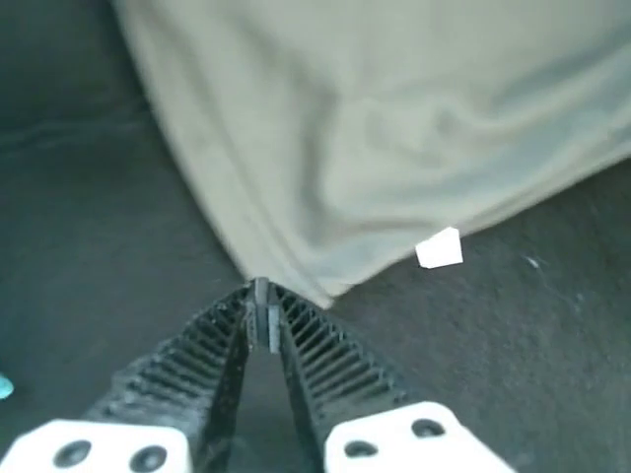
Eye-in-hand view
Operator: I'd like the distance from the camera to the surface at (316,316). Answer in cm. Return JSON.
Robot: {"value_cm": 10.6}
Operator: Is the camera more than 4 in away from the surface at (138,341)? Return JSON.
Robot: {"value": true}
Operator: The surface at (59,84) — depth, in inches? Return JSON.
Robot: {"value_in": 7.4}
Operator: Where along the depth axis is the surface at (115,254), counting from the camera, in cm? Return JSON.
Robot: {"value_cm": 20.5}
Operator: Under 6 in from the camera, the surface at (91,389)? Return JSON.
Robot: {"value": false}
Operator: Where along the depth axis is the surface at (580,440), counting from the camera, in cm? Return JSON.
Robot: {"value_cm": 22.3}
